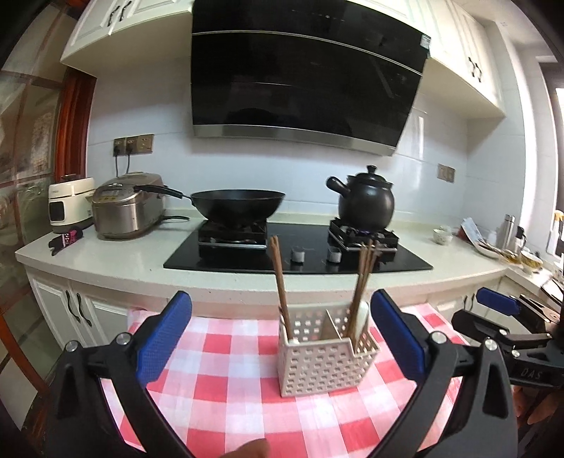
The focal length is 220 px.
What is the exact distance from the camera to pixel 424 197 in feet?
3.522

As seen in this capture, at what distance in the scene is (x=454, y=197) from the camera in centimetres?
109.0

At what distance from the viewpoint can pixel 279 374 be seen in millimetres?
305

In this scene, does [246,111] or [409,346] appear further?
[246,111]

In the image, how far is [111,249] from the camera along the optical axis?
0.538 meters

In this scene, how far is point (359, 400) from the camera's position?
270mm

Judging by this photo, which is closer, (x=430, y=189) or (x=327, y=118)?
(x=327, y=118)

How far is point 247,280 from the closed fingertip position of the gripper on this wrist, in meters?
0.363

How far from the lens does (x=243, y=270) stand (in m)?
0.511

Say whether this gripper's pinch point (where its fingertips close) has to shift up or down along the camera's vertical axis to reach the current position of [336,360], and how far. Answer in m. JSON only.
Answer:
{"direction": "down", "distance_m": 0.143}

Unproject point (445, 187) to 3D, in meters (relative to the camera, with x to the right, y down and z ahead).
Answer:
(1.035, -0.277, 1.068)

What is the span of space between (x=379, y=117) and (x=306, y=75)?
13.77 inches

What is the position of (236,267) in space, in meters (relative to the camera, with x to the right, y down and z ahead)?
(-0.109, 0.088, 0.521)

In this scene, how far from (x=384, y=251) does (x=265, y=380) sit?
0.575 metres

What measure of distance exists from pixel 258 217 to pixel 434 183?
1.095 meters

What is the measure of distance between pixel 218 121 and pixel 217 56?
0.269m

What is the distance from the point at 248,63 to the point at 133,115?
0.662 meters

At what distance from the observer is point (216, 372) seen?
32.0cm

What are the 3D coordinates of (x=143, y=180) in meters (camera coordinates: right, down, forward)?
(-0.500, -0.188, 0.662)

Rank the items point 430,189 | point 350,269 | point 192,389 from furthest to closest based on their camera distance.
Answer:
point 430,189 > point 350,269 > point 192,389

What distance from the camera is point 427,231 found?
42.02 inches

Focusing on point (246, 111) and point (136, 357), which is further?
point (246, 111)

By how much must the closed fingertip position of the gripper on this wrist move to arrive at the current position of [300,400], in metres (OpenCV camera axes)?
(0.031, 0.242, 0.148)

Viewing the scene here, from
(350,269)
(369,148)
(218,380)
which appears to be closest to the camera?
(218,380)

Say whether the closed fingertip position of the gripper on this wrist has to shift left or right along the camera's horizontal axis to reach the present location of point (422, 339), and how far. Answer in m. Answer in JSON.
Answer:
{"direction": "right", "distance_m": 0.058}

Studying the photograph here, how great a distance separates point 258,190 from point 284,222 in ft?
0.734

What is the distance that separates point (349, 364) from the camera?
265 mm
